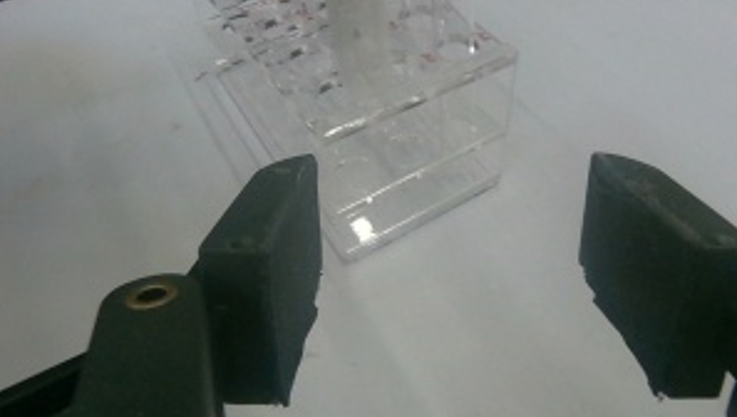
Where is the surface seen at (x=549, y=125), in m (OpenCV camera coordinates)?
(0.091, -0.042, 0.263)

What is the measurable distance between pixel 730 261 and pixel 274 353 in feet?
0.211

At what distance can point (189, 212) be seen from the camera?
24.8 cm

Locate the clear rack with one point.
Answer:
(467,55)

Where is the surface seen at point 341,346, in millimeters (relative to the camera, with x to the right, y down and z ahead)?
(-10, 51, 202)

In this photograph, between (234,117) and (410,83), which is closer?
(410,83)

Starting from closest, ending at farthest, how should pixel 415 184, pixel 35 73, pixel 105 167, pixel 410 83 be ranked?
pixel 410 83
pixel 415 184
pixel 105 167
pixel 35 73

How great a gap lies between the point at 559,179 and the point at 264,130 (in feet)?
0.481

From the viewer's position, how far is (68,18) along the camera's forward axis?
353mm

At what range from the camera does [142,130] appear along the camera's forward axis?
28.4cm

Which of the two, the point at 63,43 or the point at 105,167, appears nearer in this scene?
the point at 105,167

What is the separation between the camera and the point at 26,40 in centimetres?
34.1

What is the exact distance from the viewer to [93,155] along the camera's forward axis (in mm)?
276

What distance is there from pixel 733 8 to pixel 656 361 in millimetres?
331

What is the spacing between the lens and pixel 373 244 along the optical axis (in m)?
0.226

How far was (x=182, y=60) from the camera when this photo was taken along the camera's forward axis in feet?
1.042

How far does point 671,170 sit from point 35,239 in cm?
28.6

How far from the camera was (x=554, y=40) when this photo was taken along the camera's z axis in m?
0.306
